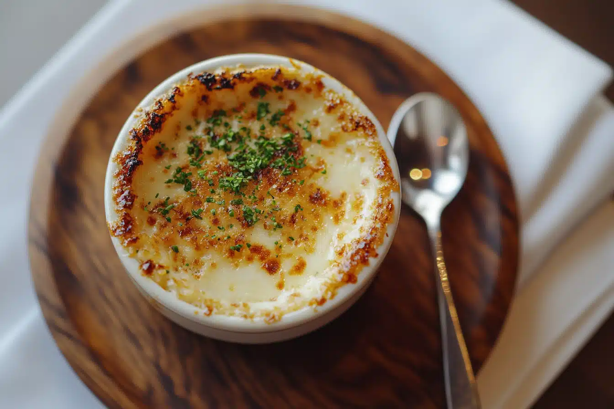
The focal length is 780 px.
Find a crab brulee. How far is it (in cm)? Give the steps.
Position in the image: (253, 191)
Opposite edges: (113, 194), (396, 191)
Size in the image = √((396 - 113)² + (194 - 191)²) = 283 px
True size ≈ 9.5 cm
Depth = focal length × true size / size in the image = 780 × 9.5 / 283 = 26.2 cm
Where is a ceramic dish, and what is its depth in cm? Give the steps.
Position in the image: (242, 323)
Opposite edges: (235, 56), (256, 341)
Size in the image = √((256 - 235)² + (341 - 56)²) = 286 px
True size ≈ 9.0 cm
Depth = focal length × true size / size in the image = 780 × 9.0 / 286 = 24.5 cm
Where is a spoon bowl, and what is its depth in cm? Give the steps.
Position in the image: (430, 153)
Opposite edges: (425, 92), (433, 222)
Size in the image = √((433 - 425)² + (222 - 92)²) = 130 px
True size ≈ 5.0 cm
Depth = focal length × true size / size in the image = 780 × 5.0 / 130 = 30.0 cm
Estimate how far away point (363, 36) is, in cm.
30.9
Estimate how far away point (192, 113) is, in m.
0.271
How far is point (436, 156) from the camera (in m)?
0.298
